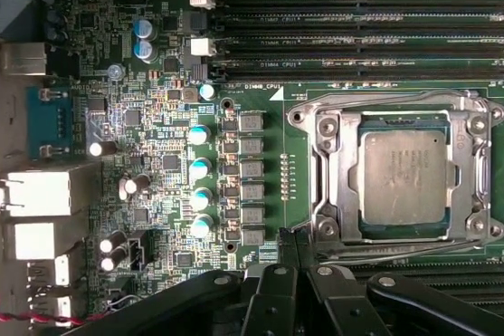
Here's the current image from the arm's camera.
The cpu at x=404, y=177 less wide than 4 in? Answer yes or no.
yes

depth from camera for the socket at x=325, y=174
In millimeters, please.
The camera is 164 mm from the socket at x=325, y=174.

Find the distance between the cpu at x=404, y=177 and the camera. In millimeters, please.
About 163 mm.

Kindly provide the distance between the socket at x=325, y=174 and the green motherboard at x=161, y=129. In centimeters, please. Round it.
I'd say 8 cm.

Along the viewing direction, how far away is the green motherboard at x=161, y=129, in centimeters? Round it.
The depth is 17 cm.

